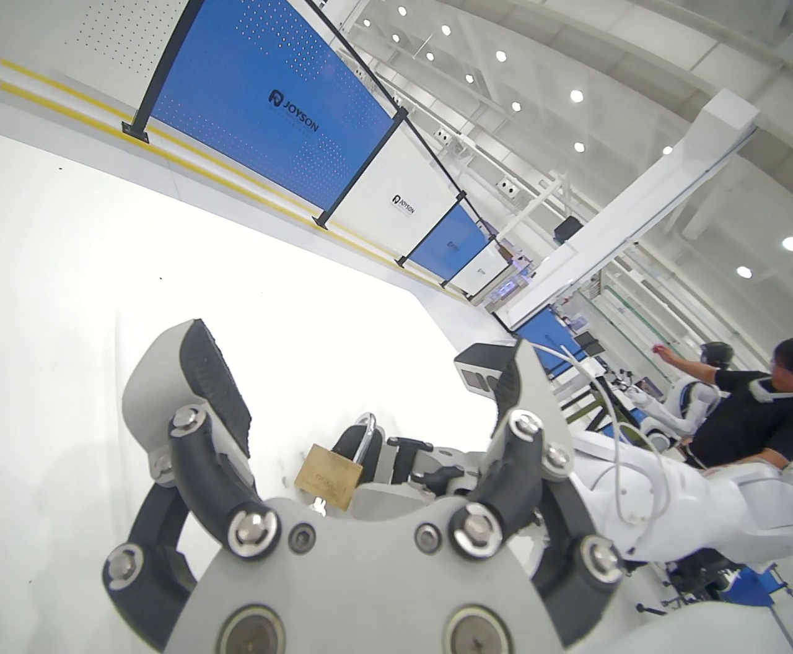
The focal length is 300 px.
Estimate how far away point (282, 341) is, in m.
0.340
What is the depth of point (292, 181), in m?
2.270
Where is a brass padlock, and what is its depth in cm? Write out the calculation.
Position in the image: (326, 475)
Opposite edges: (302, 464), (354, 489)
Apparent size = √((354 − 302)² + (489 − 464)²) = 58 px
True size ≈ 4.2 cm
Depth = focal length × true size ÷ apparent size = 300 × 4.2 ÷ 58 = 21.7 cm
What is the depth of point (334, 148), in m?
2.233
